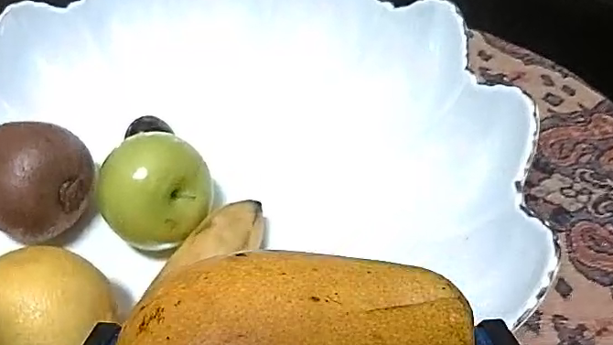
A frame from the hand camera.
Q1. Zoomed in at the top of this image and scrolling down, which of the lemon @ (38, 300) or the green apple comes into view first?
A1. the green apple

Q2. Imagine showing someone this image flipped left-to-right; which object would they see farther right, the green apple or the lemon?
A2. the lemon

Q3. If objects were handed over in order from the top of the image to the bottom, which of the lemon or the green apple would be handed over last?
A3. the lemon

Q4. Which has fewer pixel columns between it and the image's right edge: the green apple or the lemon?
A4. the green apple

